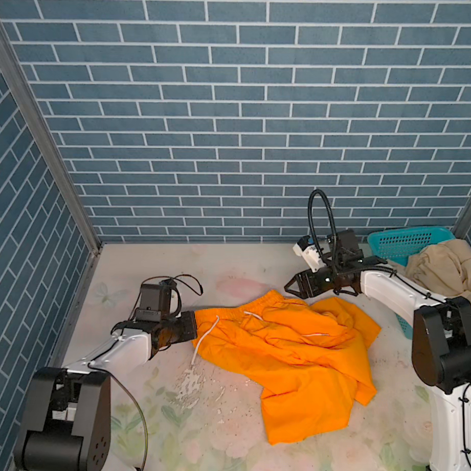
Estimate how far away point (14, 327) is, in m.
0.88
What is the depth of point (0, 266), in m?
0.82
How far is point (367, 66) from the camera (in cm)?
86.1
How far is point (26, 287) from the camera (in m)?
0.92
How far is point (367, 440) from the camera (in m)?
0.85
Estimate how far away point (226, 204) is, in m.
1.17
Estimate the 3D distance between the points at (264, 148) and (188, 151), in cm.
20.6
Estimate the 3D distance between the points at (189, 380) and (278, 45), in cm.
80.4
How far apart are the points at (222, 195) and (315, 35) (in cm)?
48.8
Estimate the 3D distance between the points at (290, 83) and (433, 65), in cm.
32.6
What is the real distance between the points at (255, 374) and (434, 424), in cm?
40.0
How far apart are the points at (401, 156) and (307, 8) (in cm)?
44.7
